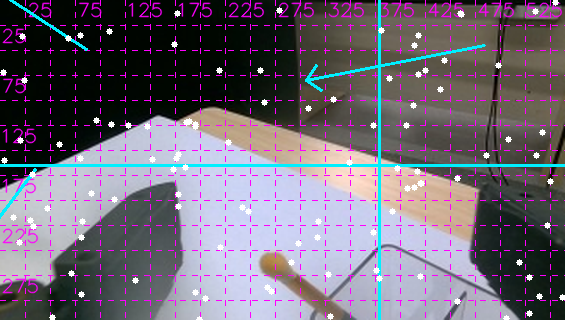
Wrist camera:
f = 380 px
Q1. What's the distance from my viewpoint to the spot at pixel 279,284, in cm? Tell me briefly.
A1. Estimated at 29.9 centimetres.

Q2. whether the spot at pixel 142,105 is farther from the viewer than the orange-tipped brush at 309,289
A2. Yep

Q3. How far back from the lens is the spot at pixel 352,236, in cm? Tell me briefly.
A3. It's 33.4 centimetres away.

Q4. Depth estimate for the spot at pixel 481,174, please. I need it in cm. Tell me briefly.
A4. Looks like 149.5 centimetres.

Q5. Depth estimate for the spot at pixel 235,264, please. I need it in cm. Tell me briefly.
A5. That's 32.7 centimetres.

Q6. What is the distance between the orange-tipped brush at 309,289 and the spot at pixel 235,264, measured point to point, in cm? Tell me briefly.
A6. roughly 19.0 centimetres

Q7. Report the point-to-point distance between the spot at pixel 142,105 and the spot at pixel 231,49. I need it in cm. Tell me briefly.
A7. ~37.2 centimetres

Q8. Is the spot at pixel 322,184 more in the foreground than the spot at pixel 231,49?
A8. Yep

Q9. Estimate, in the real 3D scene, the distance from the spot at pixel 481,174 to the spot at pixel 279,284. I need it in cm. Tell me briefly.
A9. I'd say 144.7 centimetres.

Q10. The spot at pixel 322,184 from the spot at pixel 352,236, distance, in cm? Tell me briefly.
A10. 8.8 centimetres

